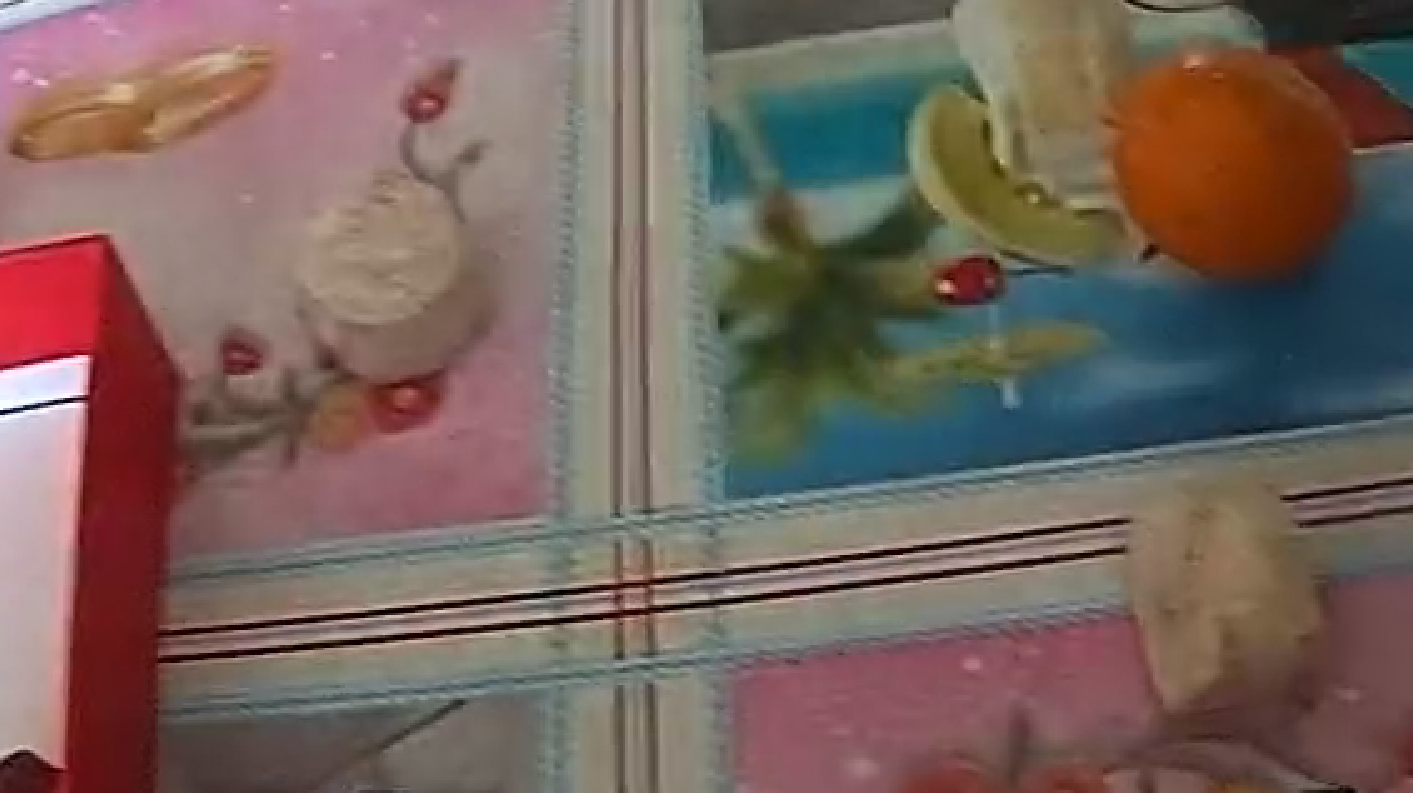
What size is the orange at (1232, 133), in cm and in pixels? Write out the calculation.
True size ≈ 2.9 cm
Endpoints: (1232, 51), (1232, 281)
Size in pixels = 281 − 51 = 230 px
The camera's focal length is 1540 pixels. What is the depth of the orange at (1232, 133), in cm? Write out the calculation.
Distance from the camera = focal length × true size ÷ size in pixels = 1540 × 2.9 ÷ 230 = 19.4 cm
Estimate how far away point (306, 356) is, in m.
0.21
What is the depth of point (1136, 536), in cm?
17.0
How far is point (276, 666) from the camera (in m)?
0.18
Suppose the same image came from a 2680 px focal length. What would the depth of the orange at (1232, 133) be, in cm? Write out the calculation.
Distance from the camera = focal length × true size ÷ size in pixels = 2680 × 2.9 ÷ 230 = 33.8 cm
